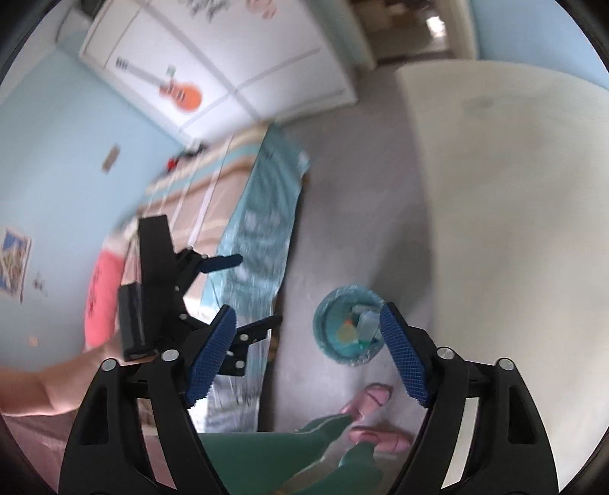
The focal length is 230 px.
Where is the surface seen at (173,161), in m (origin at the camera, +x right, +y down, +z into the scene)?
(-1.226, -0.793, 1.765)

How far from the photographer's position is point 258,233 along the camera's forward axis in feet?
2.961

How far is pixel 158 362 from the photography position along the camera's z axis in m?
0.063

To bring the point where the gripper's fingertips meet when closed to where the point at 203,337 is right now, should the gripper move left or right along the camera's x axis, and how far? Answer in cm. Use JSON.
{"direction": "left", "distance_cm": 4.3}

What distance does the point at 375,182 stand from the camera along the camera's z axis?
3.659ft

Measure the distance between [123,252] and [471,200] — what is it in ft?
6.189

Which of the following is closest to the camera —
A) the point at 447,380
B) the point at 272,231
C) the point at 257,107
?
the point at 447,380

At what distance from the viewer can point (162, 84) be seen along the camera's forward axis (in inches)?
50.95

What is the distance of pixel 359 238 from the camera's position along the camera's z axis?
41.18 inches

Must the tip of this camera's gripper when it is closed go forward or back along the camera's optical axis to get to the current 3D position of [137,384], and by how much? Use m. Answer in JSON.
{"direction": "back", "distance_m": 0.073}

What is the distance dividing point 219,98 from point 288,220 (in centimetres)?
131.9

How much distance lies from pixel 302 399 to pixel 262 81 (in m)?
1.972

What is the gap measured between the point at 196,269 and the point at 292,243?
0.997m

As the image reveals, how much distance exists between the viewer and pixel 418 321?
78.6 cm

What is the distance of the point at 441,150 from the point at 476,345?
0.705 feet

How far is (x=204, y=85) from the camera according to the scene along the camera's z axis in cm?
136.9

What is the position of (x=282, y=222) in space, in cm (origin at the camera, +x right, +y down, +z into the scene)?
(-11.5, -11.5, 102.7)

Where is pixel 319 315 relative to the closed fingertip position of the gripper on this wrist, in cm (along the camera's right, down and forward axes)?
(3.6, 17.2, 58.6)

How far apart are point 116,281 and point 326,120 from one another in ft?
6.307

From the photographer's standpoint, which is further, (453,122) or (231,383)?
(231,383)

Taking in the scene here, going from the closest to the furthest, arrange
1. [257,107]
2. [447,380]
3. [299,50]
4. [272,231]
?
1. [447,380]
2. [272,231]
3. [299,50]
4. [257,107]

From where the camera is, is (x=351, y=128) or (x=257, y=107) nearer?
(x=351, y=128)

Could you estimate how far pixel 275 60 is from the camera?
1197 mm

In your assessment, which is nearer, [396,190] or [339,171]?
[396,190]

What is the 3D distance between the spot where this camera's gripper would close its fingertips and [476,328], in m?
0.148

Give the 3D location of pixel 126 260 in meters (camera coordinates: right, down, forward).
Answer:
(-1.336, 0.086, 1.333)

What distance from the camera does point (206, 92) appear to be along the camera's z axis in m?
1.431
